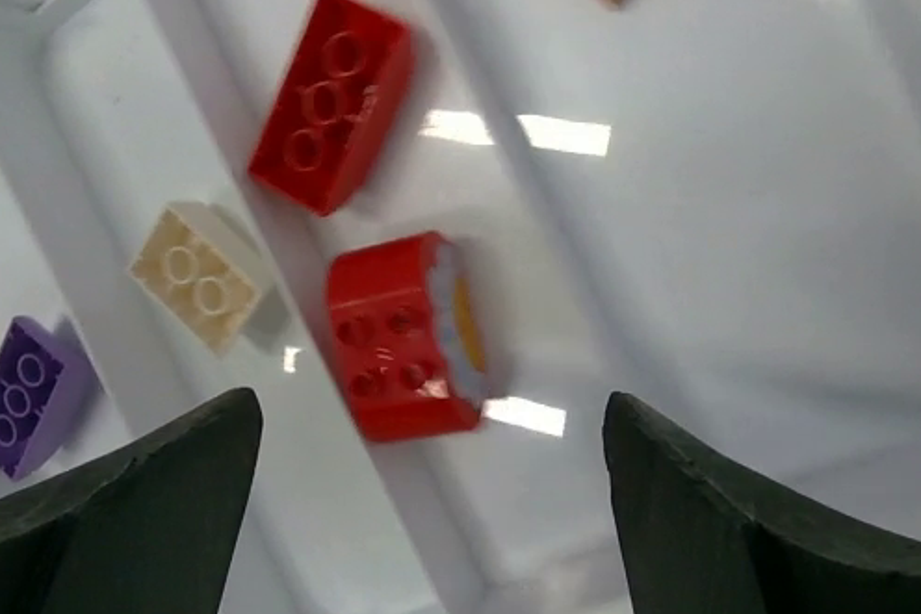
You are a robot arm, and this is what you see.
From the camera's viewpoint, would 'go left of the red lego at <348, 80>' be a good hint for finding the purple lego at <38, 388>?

yes

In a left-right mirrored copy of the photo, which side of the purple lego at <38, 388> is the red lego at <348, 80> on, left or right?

left

